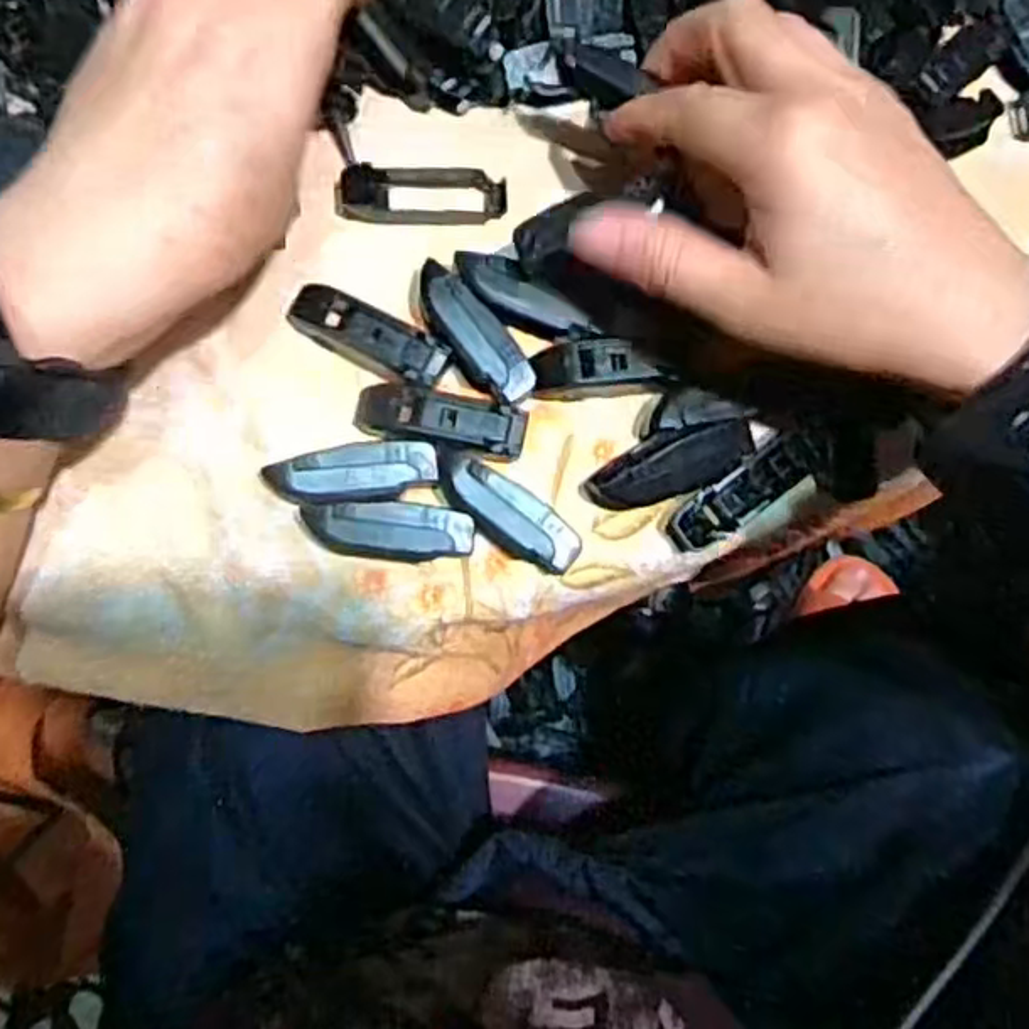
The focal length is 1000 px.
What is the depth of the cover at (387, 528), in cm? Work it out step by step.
Opposite edges: (308, 532), (475, 532)
Real size ≈ 5.4 cm
Apparent size = 475 - 308 = 167 px
Depth = focal length × real size / apparent size = 1000 × 5.4 / 167 = 32.3 cm
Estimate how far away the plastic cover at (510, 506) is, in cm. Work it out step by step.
Opposite edges: (441, 468), (573, 563)
Real size ≈ 5.4 cm
Apparent size = √((573 - 441)² + (563 - 468)²) = 163 px
Depth = focal length × real size / apparent size = 1000 × 5.4 / 163 = 33.1 cm
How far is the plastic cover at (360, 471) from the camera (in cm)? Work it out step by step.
Opposite edges: (261, 476), (437, 468)
Real size ≈ 5.8 cm
Apparent size = √((437 - 261)² + (476 - 468)²) = 176 px
Depth = focal length × real size / apparent size = 1000 × 5.8 / 176 = 33.0 cm
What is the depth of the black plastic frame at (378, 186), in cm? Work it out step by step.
Opposite edges: (334, 191), (507, 200)
Real size ≈ 6.0 cm
Apparent size = √((507 - 334)² + (200 - 191)²) = 173 px
Depth = focal length × real size / apparent size = 1000 × 6.0 / 173 = 34.7 cm
